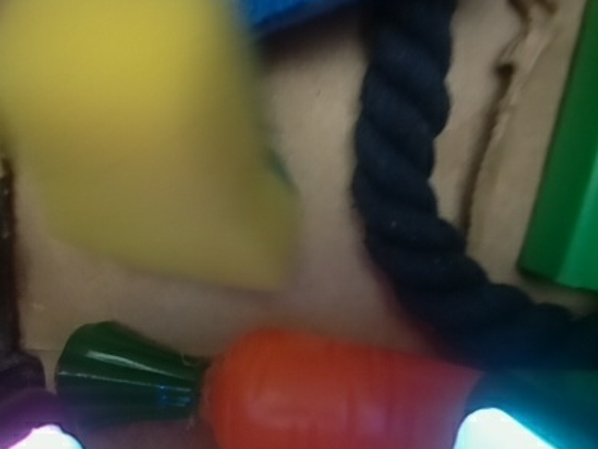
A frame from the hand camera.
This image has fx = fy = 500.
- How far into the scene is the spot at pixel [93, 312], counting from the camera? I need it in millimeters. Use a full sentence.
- Seen from the camera, the spot at pixel [93, 312] lies at a depth of 110 mm.
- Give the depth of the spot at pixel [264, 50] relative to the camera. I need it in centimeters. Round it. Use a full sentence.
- The estimated depth of the spot at pixel [264, 50] from the camera is 10 cm.
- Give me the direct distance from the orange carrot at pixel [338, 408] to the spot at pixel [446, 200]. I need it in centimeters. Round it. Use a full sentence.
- The 3D distance between the orange carrot at pixel [338, 408] and the spot at pixel [446, 200] comes to 5 cm.
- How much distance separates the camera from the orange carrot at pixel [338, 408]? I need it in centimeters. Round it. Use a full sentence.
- In this image, the depth of the orange carrot at pixel [338, 408] is roughly 9 cm.
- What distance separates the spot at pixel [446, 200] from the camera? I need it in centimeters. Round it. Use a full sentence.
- The spot at pixel [446, 200] is at a depth of 11 cm.
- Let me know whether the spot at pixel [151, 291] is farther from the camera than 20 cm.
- No
